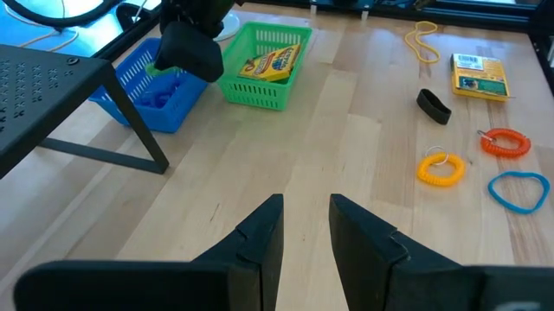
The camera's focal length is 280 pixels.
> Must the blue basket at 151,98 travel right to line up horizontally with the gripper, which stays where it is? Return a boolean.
true
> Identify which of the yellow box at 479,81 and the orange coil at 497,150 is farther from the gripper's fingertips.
the yellow box
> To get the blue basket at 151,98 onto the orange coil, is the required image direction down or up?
down
